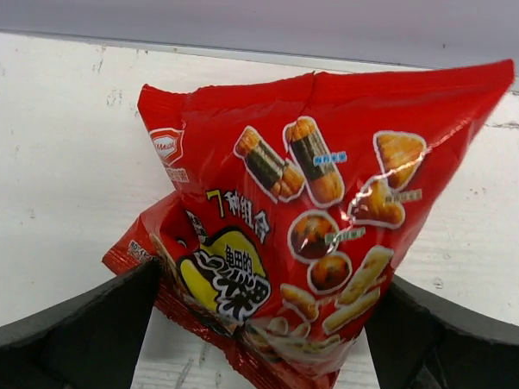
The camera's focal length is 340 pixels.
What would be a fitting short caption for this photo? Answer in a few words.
Red snack packet on a white surface

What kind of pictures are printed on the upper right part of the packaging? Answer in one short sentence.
It is printed with pictures of assorted snack pieces outlined in white.

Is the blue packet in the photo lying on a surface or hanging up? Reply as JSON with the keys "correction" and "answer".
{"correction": "The packet is red, not blue.", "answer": "It is lying on a surface."}

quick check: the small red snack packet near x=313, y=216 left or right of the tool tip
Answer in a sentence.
To bring the tool in line with the small red snack packet near x=313, y=216, nudge it right.

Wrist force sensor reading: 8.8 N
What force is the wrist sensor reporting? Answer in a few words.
8.8 N

